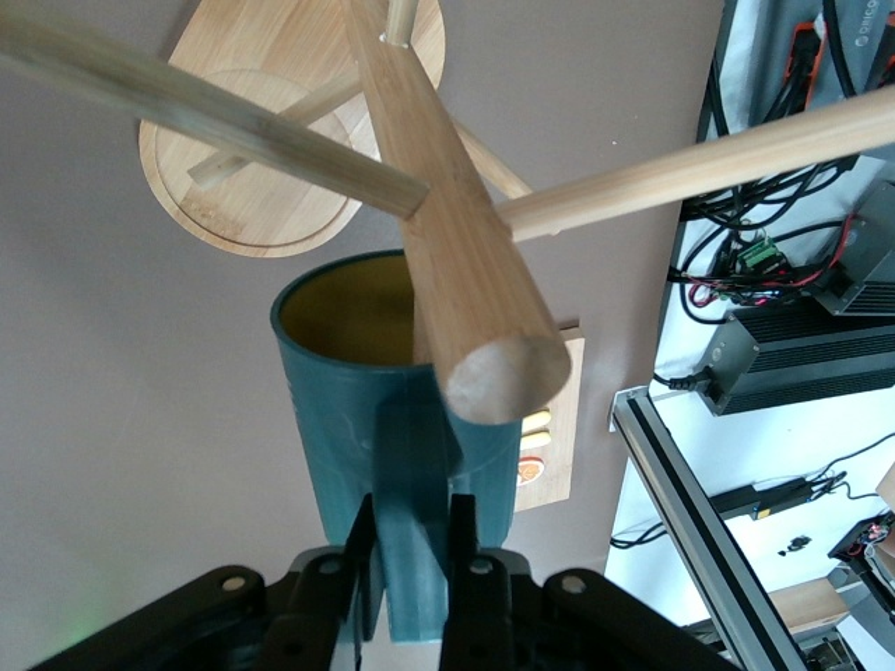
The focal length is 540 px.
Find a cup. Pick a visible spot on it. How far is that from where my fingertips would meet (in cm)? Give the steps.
Where the fingertips would meet: pixel (417, 546), depth ~ 16.4 cm
Cup: pixel (381, 432), depth ~ 13.2 cm
Forward = object depth - fingertip depth = 13.2 - 16.4 = -3.2 cm
Right of the fingertips ~ -0.7 cm
Down from the fingertips ~ -4.0 cm
Total distance = sqrt(forward**2 + right**2 + down**2) = sqrt((-3.2)**2 + (-0.7)**2 + (-4.0)**2) = 5.2 cm
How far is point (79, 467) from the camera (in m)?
0.52
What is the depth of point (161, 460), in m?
0.54
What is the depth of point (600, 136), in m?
0.39
